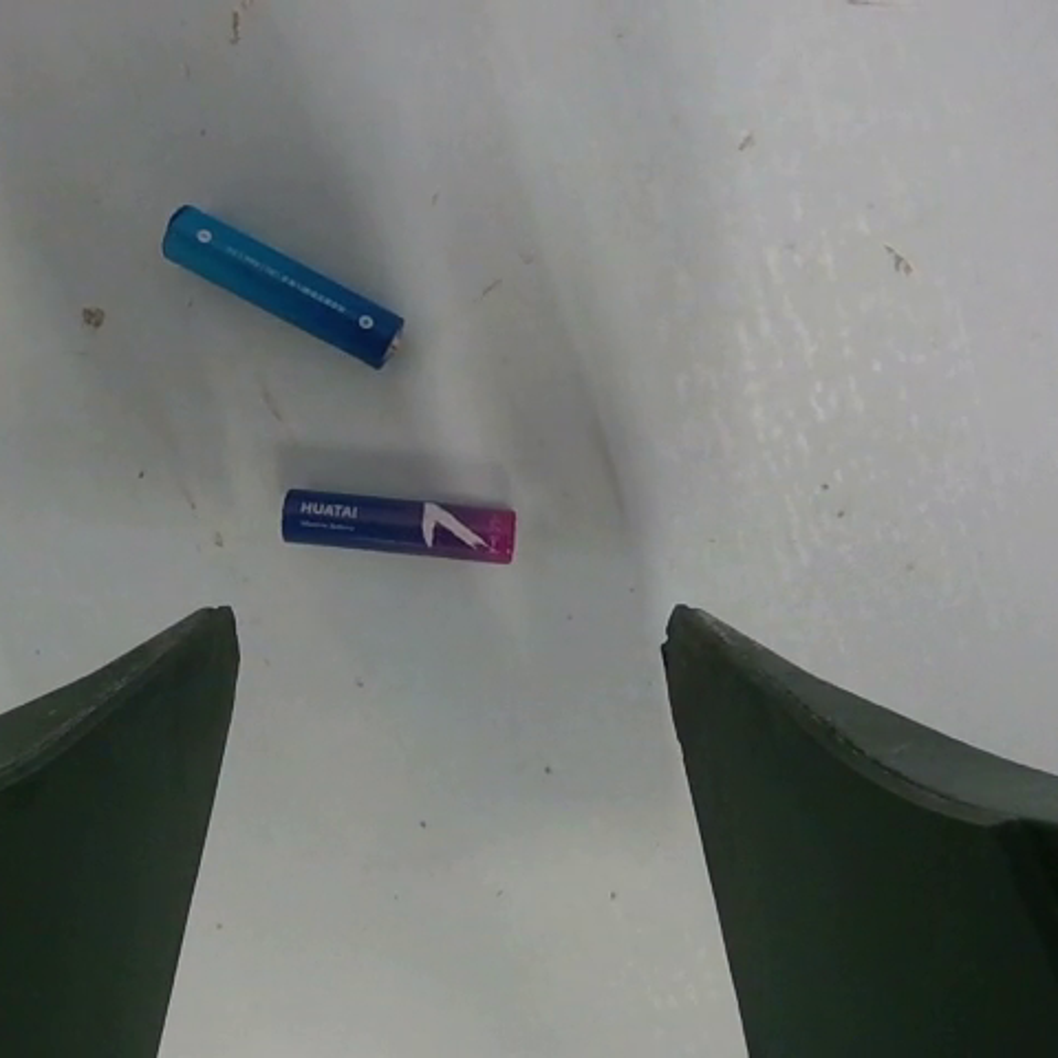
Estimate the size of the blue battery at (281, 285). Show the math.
Physical span ≈ 4.3 cm
Edge pixels: (169, 227), (395, 345)
Span in the image = √((395 - 169)² + (345 - 227)²) = 255 px
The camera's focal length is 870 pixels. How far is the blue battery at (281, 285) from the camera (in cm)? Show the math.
Depth = focal length × physical span / span in the image = 870 × 4.3 / 255 = 14.7 cm
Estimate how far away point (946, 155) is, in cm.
14.4
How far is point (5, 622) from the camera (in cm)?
17.9
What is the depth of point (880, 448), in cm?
15.7
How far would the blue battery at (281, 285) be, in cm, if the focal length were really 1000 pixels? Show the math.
Depth = focal length × physical span / span in the image = 1000 × 4.3 / 255 = 16.9 cm
